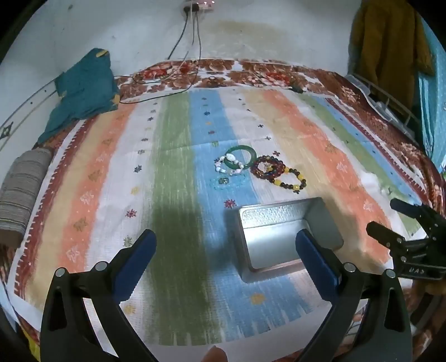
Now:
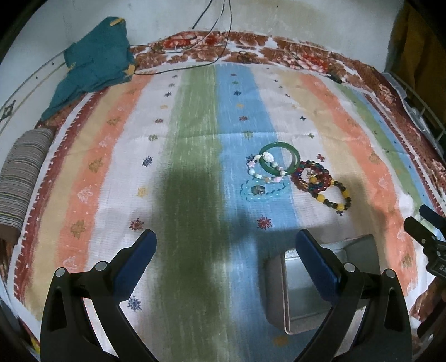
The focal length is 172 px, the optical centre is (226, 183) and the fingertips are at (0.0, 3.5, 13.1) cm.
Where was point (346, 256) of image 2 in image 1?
[306, 224]
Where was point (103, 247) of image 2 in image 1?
[103, 233]
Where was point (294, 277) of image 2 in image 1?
[252, 239]
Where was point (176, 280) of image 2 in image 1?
[162, 249]
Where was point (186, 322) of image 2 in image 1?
[171, 283]
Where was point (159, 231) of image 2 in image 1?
[148, 216]
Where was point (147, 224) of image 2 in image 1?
[139, 212]
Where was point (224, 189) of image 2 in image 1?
[197, 182]
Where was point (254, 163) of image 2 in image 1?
[220, 162]
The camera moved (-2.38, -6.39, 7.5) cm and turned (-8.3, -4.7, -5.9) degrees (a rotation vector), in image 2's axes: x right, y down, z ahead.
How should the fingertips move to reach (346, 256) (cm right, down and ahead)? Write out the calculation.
Same point in image 1: (306, 224)
Lens distortion: too large to triangulate
Depth ≈ 19.9 cm
Right of the camera ≈ 18.7 cm
Down from the camera ≈ 11.3 cm
From the fingertips = (right, down, depth) - fingertips = (18.7, 11.3, 19.9) - (0.0, 3.5, 13.1) = (18.7, 7.8, 6.8) cm
Between the fingers? no
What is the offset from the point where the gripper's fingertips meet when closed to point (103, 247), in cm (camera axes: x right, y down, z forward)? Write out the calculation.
Same point in image 1: (103, 233)
Lens distortion: too large to triangulate
Depth ≈ 19.5 cm
Right of the camera ≈ -18.4 cm
Down from the camera ≈ 9.6 cm
From the fingertips = (right, down, depth) - fingertips = (-18.4, 9.6, 19.5) - (0.0, 3.5, 13.1) = (-18.4, 6.1, 6.4) cm
Between the fingers? no
